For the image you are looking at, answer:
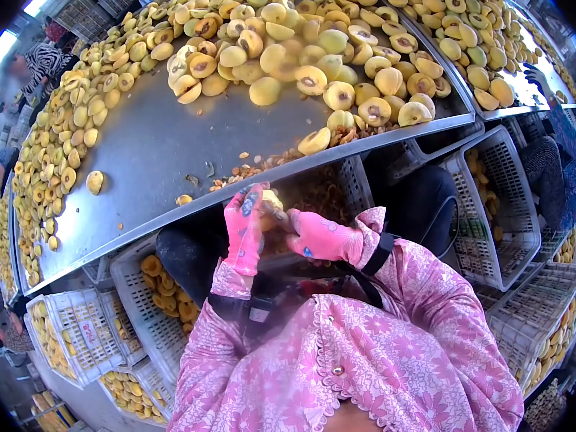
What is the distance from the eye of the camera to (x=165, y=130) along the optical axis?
0.470m

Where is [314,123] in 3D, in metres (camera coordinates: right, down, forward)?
(0.053, -0.187, 0.417)

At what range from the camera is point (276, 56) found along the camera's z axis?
1.199 ft

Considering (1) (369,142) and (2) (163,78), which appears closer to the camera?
(1) (369,142)

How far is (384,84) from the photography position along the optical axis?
36.8cm

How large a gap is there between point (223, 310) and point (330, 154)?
0.299 m

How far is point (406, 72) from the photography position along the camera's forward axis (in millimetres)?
370

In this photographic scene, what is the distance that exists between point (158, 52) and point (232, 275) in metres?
0.699

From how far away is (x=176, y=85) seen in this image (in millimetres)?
413

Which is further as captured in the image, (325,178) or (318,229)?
(325,178)

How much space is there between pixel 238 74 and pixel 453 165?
2.326 ft

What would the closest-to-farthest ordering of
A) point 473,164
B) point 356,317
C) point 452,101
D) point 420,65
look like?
point 356,317 < point 420,65 < point 452,101 < point 473,164

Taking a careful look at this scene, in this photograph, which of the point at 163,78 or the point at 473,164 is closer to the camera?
the point at 163,78

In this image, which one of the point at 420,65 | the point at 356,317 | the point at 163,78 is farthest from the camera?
the point at 163,78

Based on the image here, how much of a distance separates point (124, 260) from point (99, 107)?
0.570m

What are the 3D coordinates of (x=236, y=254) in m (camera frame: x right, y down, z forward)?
(-0.073, 0.055, 0.309)

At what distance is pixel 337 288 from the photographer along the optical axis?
0.359 m

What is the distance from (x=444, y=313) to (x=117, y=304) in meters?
1.080

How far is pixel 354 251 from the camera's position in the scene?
287mm

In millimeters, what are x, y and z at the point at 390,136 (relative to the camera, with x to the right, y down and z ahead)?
(183, -142, 347)

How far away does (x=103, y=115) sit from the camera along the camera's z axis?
516 millimetres

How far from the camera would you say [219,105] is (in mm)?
455

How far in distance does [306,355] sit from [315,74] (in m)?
0.457
